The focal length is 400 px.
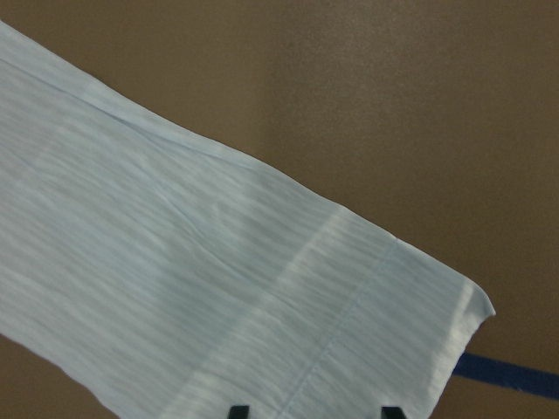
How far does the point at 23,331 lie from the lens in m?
0.173

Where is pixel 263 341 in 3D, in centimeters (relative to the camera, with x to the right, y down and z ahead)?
(-0.7, 5.5, 16.7)

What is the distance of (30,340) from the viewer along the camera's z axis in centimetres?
17.3

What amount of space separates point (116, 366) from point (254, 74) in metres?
0.139

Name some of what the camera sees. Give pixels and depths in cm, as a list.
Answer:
- cuff (367,348): 16.4 cm

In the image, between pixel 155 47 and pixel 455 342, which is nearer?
pixel 455 342

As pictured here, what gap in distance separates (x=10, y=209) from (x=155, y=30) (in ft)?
0.337

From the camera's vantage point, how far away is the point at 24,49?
0.614 ft

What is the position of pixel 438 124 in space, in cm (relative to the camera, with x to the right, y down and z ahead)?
(6.8, -3.6, 17.4)

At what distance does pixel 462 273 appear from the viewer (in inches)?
6.58

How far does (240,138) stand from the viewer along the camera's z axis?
0.584ft

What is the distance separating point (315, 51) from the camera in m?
0.180

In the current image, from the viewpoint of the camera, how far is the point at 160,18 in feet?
0.608

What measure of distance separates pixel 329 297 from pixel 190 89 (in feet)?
0.360

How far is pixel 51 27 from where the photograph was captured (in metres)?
0.188

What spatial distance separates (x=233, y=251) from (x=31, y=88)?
0.395 ft
